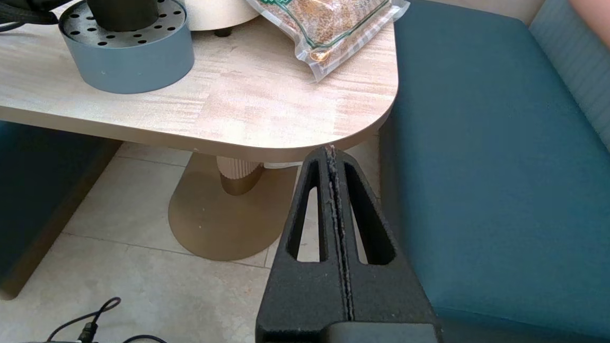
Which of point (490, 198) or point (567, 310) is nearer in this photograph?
point (567, 310)

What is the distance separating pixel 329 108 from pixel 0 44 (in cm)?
37.8

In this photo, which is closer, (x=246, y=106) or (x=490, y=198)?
(x=246, y=106)

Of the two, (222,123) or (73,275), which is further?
(73,275)

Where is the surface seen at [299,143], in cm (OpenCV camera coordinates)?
(-0.6, -2.8, 33.7)

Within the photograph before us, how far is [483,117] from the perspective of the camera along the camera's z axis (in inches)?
32.35

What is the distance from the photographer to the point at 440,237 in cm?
60.2

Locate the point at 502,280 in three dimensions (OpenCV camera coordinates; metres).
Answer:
(0.326, 0.180, 0.562)

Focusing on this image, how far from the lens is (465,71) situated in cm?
94.1

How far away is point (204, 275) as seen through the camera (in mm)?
939

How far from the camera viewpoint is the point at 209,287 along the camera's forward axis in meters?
0.920

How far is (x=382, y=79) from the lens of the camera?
40.3 cm

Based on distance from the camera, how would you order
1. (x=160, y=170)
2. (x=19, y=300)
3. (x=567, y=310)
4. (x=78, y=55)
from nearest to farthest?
(x=78, y=55) → (x=567, y=310) → (x=19, y=300) → (x=160, y=170)

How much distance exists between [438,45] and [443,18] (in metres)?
0.209

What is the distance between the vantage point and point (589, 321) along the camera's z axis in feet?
1.760

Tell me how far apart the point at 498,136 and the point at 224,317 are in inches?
31.45

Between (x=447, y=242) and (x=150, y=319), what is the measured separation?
2.427 ft

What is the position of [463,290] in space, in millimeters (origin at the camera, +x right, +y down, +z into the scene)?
(254, 192, 548)

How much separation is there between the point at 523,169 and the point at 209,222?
0.840m

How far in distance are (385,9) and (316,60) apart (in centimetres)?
18.1

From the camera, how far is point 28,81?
33.7cm

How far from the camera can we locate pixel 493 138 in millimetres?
774

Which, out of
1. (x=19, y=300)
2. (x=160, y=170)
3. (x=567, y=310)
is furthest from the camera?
(x=160, y=170)
